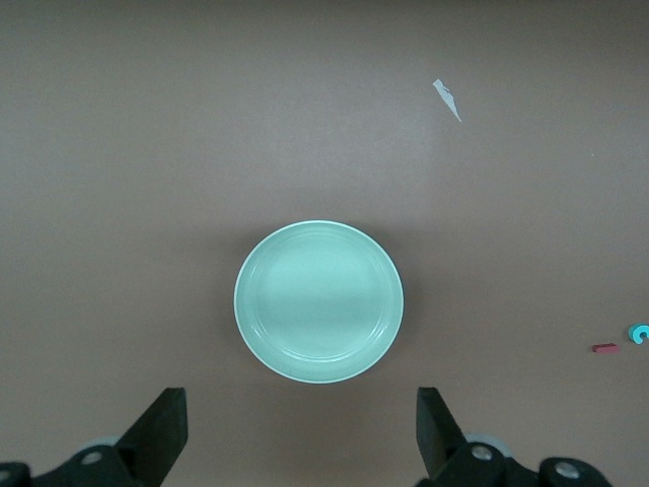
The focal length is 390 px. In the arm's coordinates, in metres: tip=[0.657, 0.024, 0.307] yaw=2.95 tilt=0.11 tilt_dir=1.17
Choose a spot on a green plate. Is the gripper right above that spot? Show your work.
Green plate: pixel (318, 293)
Where the gripper would land: (324, 250)
Offset right in the picture ≈ -0.008 m
Offset up in the picture ≈ -0.053 m
Picture right, in the arm's axes = (cos(yaw), sin(yaw)) = (cos(2.95), sin(2.95)) = (-0.982, 0.190)
Picture up, in the arm's axes = (-sin(yaw), cos(yaw)) = (-0.190, -0.982)
Move = offset right · picture right + offset up · picture up = -0.008 · (-0.982, 0.190) + (-0.053) · (-0.190, -0.982) = (0.018, 0.051) m
New position = tip + move = (0.657, 0.024) + (0.018, 0.051) = (0.675, 0.075) m
Distance to move = √(0.018² + 0.051²) = 0.054 m
Lined up (within 0.02 m)? 0.054 ≥ 0.02, so no
